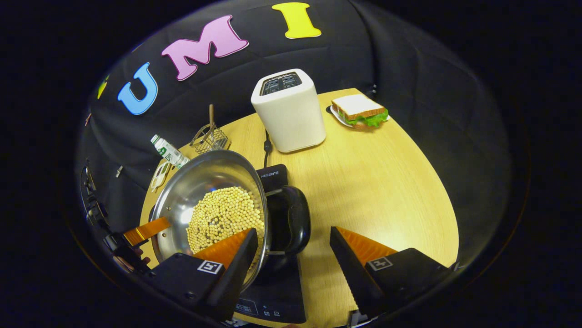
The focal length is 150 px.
Tell me the distance between point (356, 133) and the white toaster located at (288, 111). Answer: 17.9 centimeters.
50 centimeters — is the white toaster located at (288, 111) closer than that to the camera? Answer: Yes.
From the camera's point of view, how much farther is point (186, 222) than point (371, 233)? Answer: 5.5 centimeters.
Looking at this photo, what's the depth of point (300, 130)? Answer: 28.6 centimeters.
Is point (401, 171) less than 43 centimeters from the camera? Answer: Yes.
How far does point (371, 233) sit from point (273, 218)? Answer: 16.1 centimeters.
Which object, point (273, 218) or point (356, 133), has more distance to the camera? Answer: Point (356, 133).
Could you estimate how far point (329, 120) is from the camera? Answer: 37.4 centimeters.
